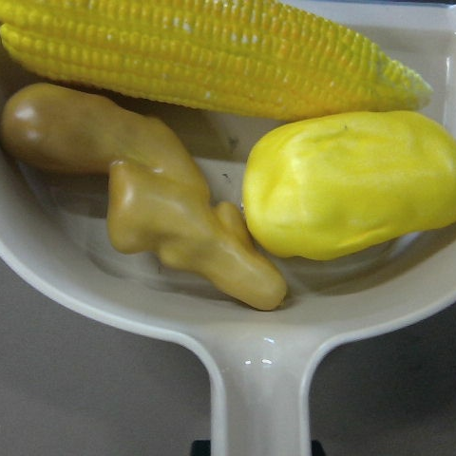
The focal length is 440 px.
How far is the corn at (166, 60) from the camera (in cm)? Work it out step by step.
Real span: about 14.9 cm
Edges: (15, 60), (394, 60)
Apparent span = 394 - 15 = 379 px
Distance from the camera = focal length * real span / apparent span = 440 * 14.9 / 379 = 17.3 cm
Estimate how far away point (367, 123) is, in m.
0.17
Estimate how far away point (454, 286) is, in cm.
16.4
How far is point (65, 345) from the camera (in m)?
0.20
